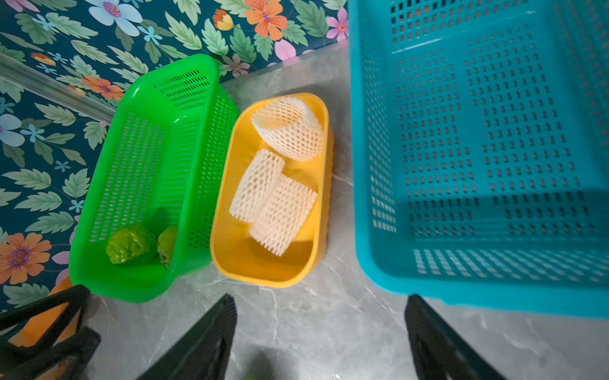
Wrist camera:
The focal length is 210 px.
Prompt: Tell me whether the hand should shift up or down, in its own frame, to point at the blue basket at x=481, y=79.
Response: Up

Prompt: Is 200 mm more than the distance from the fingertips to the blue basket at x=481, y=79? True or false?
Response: False

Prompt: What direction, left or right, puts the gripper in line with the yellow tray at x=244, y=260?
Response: left

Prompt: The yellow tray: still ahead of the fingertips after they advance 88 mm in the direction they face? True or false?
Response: True

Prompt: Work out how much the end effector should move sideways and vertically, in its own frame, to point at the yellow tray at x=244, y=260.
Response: 106 mm left / 148 mm down

